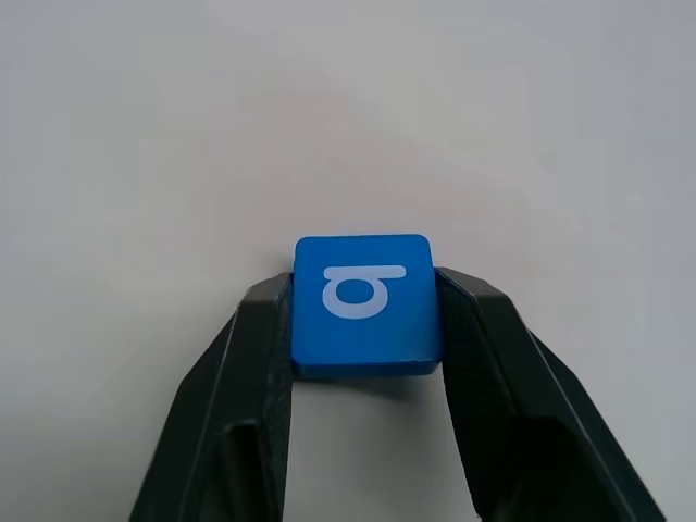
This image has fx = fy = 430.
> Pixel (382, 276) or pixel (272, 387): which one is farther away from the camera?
pixel (382, 276)
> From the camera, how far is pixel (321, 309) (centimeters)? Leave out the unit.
9.2
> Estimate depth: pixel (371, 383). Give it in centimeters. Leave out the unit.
10.4
